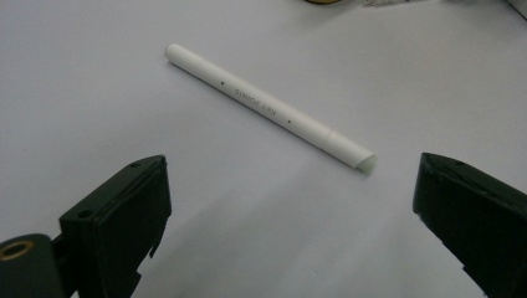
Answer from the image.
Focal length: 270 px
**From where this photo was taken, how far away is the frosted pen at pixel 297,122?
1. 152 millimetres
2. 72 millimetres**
1

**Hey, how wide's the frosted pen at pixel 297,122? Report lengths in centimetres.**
1.1 centimetres

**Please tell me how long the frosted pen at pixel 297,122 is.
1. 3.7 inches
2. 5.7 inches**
2

